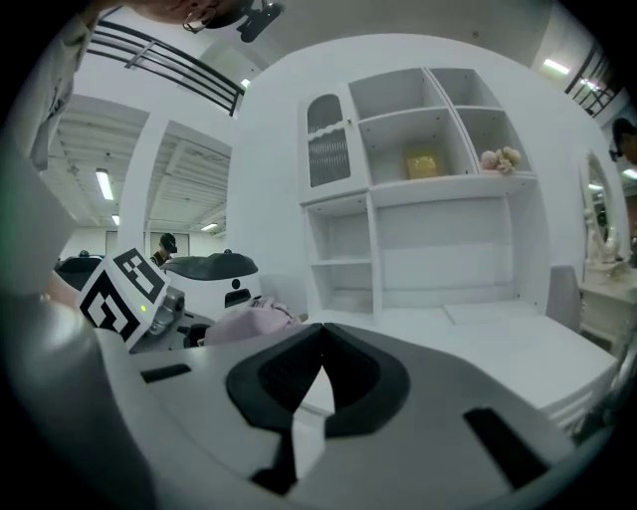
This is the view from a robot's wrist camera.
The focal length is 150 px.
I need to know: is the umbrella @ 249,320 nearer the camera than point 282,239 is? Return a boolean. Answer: true
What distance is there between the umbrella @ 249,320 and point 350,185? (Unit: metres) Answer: roughly 0.531 m
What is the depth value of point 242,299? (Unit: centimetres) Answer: Somewhere near 73.6 cm.
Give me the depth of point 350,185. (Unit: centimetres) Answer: 51.7 cm.
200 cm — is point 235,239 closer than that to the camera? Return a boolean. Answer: true
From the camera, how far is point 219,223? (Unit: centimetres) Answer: It's 398.1 cm away.
